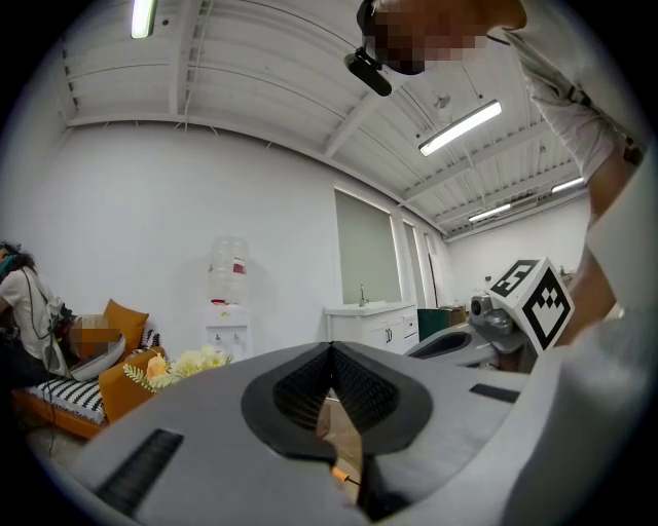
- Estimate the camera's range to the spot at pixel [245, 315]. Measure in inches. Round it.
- 35 in from the camera.
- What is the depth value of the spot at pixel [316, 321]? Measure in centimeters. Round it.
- That's 149 cm.
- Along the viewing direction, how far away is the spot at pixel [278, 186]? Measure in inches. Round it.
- Roughly 64 in.
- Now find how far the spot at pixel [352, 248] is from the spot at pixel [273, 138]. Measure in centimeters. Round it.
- Approximately 175 cm.
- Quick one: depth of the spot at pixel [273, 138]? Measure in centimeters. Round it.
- Close to 153 cm.
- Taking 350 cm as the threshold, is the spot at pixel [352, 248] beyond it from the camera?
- No.
